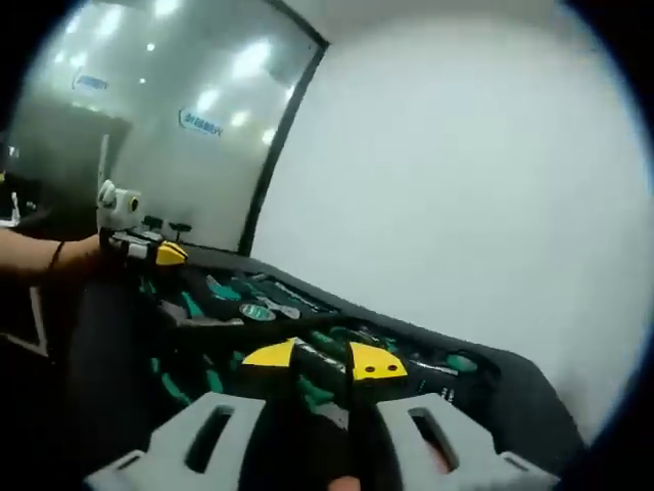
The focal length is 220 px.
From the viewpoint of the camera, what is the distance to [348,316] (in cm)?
39.5

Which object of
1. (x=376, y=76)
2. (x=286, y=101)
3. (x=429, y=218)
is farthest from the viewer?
(x=286, y=101)

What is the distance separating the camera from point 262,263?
0.89m

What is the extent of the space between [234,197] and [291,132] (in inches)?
18.40

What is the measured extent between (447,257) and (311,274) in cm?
49.2

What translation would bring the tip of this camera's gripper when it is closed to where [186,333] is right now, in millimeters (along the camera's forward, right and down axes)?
(41, -149, 34)

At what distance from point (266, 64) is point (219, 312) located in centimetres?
126.7

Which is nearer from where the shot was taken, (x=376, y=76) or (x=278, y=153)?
(x=376, y=76)

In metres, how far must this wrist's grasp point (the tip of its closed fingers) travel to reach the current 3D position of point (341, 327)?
0.22

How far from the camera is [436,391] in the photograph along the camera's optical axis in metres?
0.17

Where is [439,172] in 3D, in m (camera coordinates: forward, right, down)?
(0.568, 0.349, -0.220)

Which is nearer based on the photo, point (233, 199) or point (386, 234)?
point (386, 234)

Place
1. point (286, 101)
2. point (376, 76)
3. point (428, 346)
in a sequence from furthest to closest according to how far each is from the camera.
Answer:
1. point (286, 101)
2. point (376, 76)
3. point (428, 346)

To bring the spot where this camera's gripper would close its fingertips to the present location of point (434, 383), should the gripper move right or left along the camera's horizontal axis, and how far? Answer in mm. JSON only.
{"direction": "right", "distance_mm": 115}

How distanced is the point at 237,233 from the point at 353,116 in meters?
0.80

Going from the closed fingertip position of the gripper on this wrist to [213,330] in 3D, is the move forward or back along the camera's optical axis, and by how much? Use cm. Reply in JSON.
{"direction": "forward", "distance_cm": 6.9}

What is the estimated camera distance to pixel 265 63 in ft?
2.81

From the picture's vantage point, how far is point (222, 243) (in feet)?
3.29

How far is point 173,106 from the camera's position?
61.5 centimetres

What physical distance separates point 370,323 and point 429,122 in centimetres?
67.0

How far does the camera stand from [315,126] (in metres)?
0.95

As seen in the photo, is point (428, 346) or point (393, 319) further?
point (393, 319)

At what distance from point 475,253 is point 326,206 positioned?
554 millimetres

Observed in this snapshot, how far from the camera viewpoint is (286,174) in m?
1.01

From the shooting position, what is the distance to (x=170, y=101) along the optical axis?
23.40 inches

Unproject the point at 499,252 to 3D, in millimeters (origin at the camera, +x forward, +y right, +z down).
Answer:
(437, 461, 21)

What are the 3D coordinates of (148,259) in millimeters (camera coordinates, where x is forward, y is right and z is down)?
(253, -275, 23)
